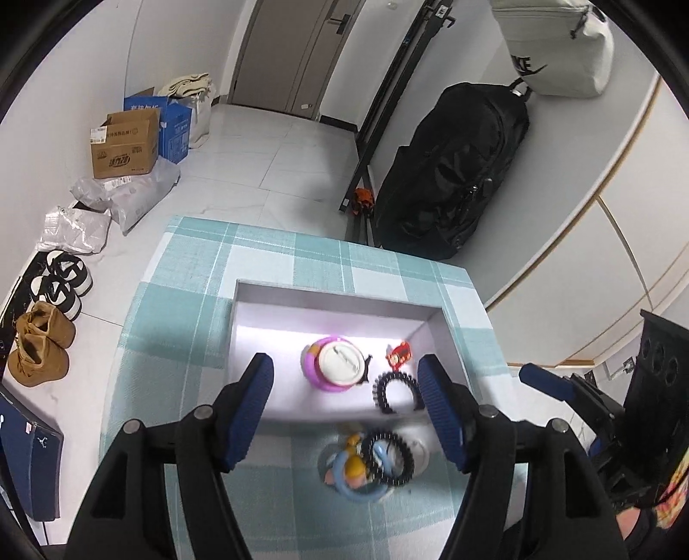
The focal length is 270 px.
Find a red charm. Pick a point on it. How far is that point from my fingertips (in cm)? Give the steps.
Where the fingertips would meet: pixel (343, 362), depth ≈ 13.1 cm
Red charm: pixel (400, 354), depth ≈ 24.4 cm
Forward = object depth - fingertip depth = 24.4 - 13.1 = 11.3 cm
Right of the fingertips ≈ 5.4 cm
Down from the fingertips ≈ 2.4 cm
Distance = sqrt(forward^2 + right^2 + down^2) = sqrt(11.3^2 + 5.4^2 + 2.4^2) = 12.8 cm
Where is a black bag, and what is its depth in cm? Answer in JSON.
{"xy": [441, 182], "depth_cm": 43.4}
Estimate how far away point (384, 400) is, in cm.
21.9
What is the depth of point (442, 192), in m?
0.445
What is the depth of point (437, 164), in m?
0.423
